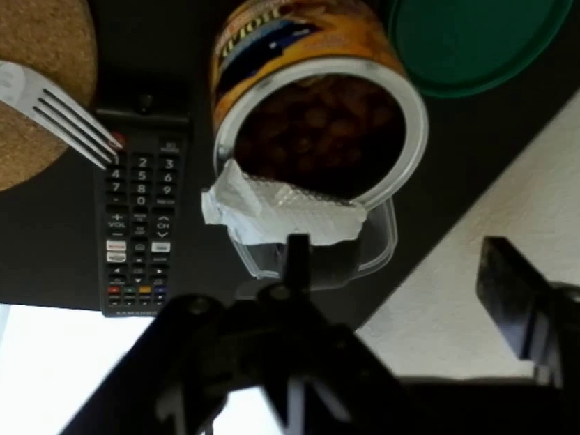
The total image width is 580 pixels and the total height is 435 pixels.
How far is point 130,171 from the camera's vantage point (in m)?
0.247

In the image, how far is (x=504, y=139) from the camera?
30.0 centimetres

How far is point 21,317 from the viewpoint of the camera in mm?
896

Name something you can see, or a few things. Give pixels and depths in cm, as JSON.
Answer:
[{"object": "can", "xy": [306, 36], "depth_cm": 18.1}, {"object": "fork", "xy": [12, 89], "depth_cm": 21.5}, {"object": "green lid", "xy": [479, 29], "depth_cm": 24.0}, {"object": "crumpled pale foil lid", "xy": [284, 212], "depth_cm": 21.3}, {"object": "remote control", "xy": [139, 245], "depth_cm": 28.6}]

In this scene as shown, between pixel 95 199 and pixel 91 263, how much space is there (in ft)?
0.257

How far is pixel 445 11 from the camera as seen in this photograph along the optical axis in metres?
0.231

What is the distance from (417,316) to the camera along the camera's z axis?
38.3 cm

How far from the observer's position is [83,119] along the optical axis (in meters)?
0.224

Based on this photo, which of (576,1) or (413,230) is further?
(413,230)

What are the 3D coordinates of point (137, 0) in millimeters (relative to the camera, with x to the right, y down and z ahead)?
(-61, -87, 208)

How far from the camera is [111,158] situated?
0.234 m

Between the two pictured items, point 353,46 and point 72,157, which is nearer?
point 353,46

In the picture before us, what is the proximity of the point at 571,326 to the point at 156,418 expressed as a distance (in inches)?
3.66

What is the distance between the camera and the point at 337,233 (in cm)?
23.3

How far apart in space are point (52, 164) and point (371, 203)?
0.523 ft

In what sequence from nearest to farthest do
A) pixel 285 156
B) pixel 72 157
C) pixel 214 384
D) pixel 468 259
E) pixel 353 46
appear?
1. pixel 214 384
2. pixel 353 46
3. pixel 285 156
4. pixel 72 157
5. pixel 468 259

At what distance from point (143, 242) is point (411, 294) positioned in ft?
0.679

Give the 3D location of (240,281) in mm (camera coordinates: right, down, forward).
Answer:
(-35, 45, 361)
